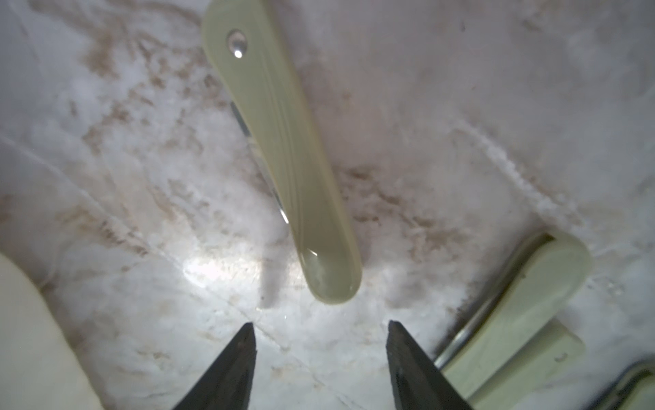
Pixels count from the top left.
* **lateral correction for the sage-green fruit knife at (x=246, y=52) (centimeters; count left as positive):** 2.4
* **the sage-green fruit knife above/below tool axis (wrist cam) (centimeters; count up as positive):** 9.5
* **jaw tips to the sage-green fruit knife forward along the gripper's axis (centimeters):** 1.8
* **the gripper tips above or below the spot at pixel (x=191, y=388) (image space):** above
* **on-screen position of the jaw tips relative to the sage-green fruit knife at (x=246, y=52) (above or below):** below
